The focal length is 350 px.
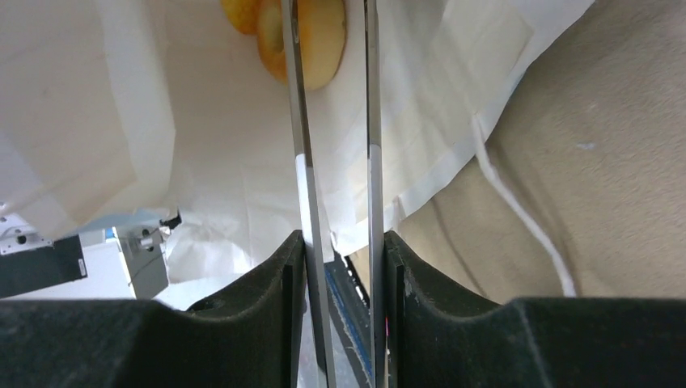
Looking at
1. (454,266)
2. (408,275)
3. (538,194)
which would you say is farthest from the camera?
(454,266)

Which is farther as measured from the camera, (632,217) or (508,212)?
(508,212)

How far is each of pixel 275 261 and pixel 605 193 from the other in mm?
110

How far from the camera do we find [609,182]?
4.44 inches

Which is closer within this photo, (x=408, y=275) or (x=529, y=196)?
(x=408, y=275)

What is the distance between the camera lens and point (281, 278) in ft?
0.301

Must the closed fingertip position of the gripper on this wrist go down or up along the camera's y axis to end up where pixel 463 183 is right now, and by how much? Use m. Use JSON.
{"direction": "up", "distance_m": 0.024}

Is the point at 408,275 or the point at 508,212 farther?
the point at 508,212

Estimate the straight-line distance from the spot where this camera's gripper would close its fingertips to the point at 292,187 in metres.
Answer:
0.124

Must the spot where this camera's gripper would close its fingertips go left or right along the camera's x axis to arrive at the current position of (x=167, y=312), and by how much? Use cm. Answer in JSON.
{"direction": "left", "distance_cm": 1.9}

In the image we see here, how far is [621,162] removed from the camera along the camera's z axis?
10.8 cm

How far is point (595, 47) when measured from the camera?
10.7cm

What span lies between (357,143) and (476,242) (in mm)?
114

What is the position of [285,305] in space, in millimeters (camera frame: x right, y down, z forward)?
(-17, 28, 91)

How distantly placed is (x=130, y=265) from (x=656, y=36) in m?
1.367

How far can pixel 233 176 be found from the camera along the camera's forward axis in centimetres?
25.1

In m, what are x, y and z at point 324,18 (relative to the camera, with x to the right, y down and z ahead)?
(-0.015, -0.112, 0.216)

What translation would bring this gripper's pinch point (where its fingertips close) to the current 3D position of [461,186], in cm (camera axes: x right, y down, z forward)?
(5.8, -2.2, 2.8)

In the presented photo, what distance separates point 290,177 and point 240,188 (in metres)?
0.037

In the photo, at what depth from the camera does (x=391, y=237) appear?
132 millimetres

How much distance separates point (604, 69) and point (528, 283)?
9.0cm

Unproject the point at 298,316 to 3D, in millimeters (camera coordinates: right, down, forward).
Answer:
(-17, 39, 114)

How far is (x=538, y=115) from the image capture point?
13.0 centimetres

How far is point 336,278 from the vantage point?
0.381m

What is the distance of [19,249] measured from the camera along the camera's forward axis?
979 mm

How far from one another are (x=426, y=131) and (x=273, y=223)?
0.129 m

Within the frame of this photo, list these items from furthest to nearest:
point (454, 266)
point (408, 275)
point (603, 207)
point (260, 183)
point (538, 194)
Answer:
1. point (260, 183)
2. point (454, 266)
3. point (538, 194)
4. point (603, 207)
5. point (408, 275)
